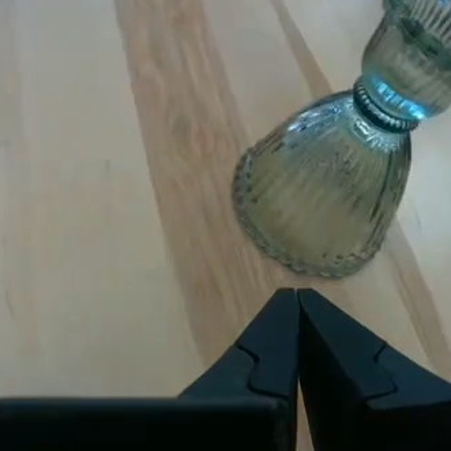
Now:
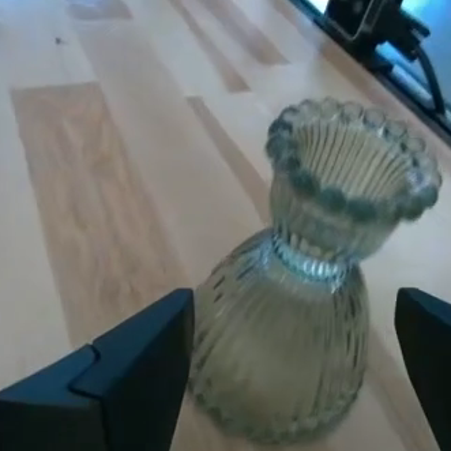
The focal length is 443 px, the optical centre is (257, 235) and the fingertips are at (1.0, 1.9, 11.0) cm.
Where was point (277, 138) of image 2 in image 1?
out of view
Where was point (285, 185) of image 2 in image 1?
[394, 28]
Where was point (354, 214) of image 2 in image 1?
[445, 61]
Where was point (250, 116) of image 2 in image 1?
[316, 13]
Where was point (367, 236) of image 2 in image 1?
[447, 87]
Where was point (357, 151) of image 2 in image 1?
[450, 21]
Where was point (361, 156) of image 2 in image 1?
out of view
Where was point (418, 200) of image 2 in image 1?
out of view
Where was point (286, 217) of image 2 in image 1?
[379, 65]
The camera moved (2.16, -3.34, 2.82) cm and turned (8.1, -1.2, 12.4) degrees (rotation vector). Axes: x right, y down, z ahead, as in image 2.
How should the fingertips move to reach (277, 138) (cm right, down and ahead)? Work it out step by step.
Same point in image 1: out of view, so can't triangulate
Estimated depth ≈ 10.5 cm
Right of the camera = (x - centre x) × depth / focal length = (277 - 257) × 10.5 / 443 = 0.5 cm
Down from the camera = (y - centre y) × depth / focal length = (138 - 235) × 10.5 / 443 = -2.3 cm
Offset = (right, down, depth) - fingertips = (0.5, -2.3, 10.5) - (1.0, 1.9, 11.0) = (-0.5, -4.2, -0.5) cm
Between the fingers? no
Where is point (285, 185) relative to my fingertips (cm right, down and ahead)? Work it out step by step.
Same point in image 1: (394, 28)
Lens distortion: small
Corrected for the turn = (394, 28) rotated by (-8.1, 1.2, -12.4) degrees = (357, 75)
Shift in y = 75 - 185 = -110 px
Pixels from centre = 75 - 235 = -160 px
Depth = (focal length × move down - pixels from centre × move ahead) / shift = (443 × (-3.34) - (-160) × 2.82) / (-110) = (-1479.62 - (-451.2)) / (-110) = -1028.42 / (-110) = 9.3 cm
Right of the camera = (x - centre x) × depth / focal length = (285 - 257) × 9.3 / 443 = 0.6 cm
Down from the camera = (y - centre y) × depth / focal length = (185 - 235) × 9.3 / 443 = -1.0 cm
Offset = (right, down, depth) - fingertips = (0.6, -1.0, 9.3) - (1.0, 1.9, 11.0) = (-0.4, -2.9, -1.7) cm
Between the fingers? no
